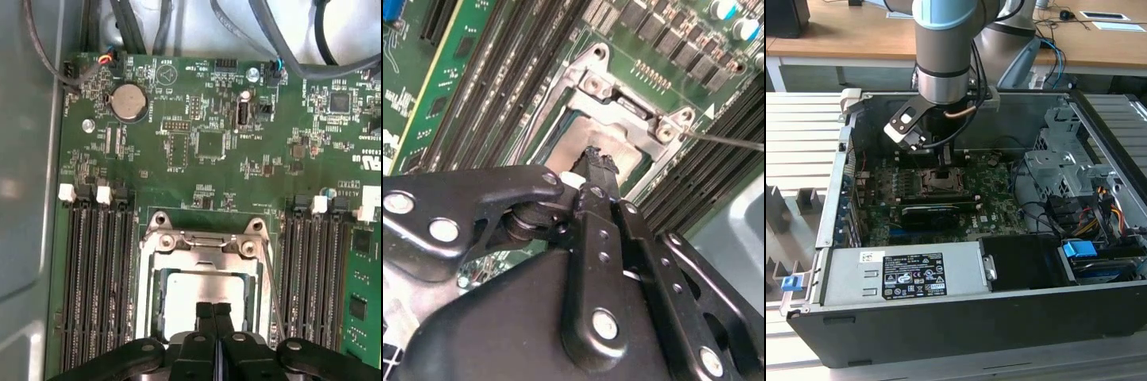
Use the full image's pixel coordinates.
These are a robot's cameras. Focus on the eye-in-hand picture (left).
**Can you measure the cpu cover at x=205, y=254 to pixel x=274, y=270, in cm? Leave out the unit.**
4.1

**Taking 28 cm as the threshold, is pixel x=240, y=230 beyond it from the camera? Yes or no?**
no

**What's the depth of the green motherboard at x=213, y=119 in this frame, in cm? Leave out the unit.**
18.4

**whats closer to the camera pixel x=262, y=359 or the cpu cover at x=205, y=254**
pixel x=262, y=359

**Depth estimate for pixel x=320, y=175, please. Give it in cm. Leave out the unit.**
18.1

